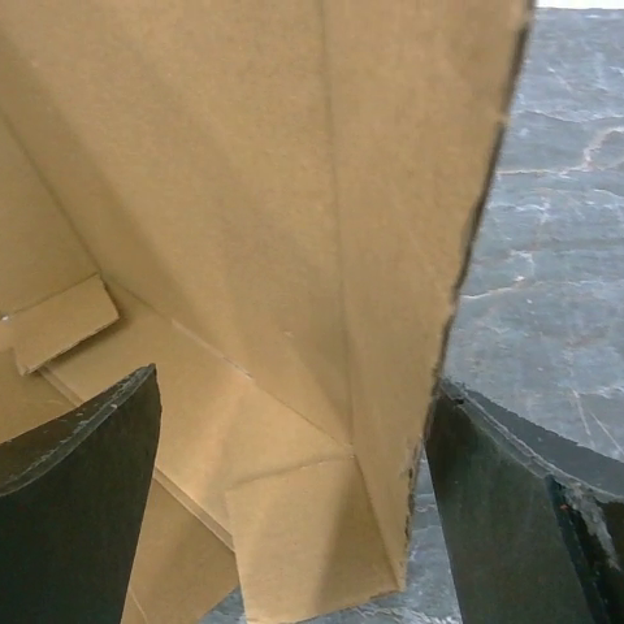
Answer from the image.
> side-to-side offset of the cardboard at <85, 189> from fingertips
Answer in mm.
Left: 86 millimetres.
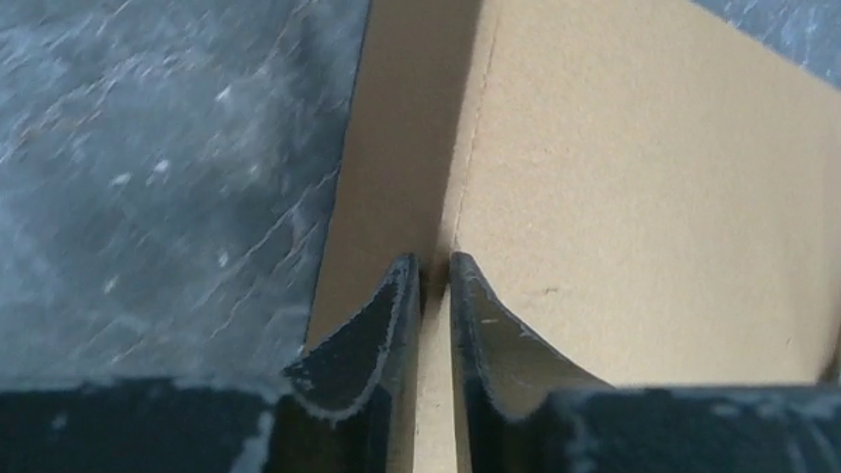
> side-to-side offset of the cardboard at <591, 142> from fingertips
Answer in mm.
Right: 44 millimetres.
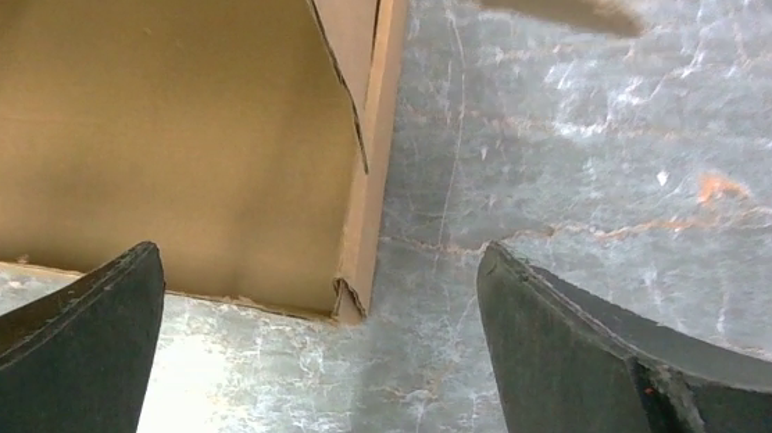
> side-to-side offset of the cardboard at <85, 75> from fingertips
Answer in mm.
Left: 122 millimetres.
